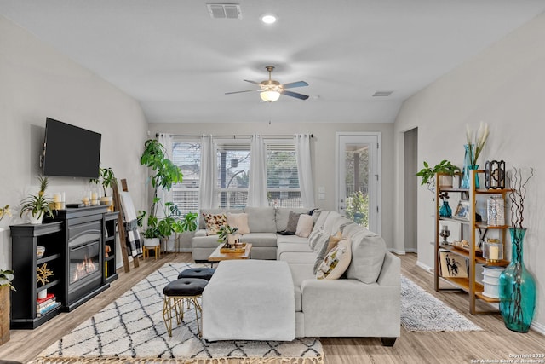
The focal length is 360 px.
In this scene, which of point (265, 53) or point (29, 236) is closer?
point (29, 236)

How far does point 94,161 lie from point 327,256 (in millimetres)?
3235

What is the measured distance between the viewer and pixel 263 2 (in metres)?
2.82

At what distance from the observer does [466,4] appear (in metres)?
2.82

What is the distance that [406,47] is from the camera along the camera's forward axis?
3.78 m

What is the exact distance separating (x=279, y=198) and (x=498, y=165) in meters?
4.12

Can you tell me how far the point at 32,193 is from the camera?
11.6 feet

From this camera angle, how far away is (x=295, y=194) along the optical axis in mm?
6980

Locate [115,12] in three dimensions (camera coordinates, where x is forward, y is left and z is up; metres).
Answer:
(3.00, 1.33, 1.43)

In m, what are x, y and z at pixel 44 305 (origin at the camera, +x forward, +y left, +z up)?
(3.38, 2.17, -1.17)

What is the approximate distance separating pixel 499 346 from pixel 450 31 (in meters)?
2.79

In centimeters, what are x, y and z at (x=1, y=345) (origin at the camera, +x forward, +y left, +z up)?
(283, 216, -130)

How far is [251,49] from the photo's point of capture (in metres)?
3.86

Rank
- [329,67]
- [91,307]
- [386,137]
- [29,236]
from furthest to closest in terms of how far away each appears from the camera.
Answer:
1. [386,137]
2. [329,67]
3. [91,307]
4. [29,236]

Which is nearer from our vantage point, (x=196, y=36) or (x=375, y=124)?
(x=196, y=36)

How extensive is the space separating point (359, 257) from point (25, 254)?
2943 mm

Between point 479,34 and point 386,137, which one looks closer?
point 479,34

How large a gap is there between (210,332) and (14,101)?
9.05 feet

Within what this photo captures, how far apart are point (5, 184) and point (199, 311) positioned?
2125 millimetres

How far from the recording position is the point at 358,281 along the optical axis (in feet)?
9.53

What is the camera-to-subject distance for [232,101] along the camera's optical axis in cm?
635

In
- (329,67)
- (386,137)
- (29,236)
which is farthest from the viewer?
(386,137)

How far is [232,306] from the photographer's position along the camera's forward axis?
2711 mm
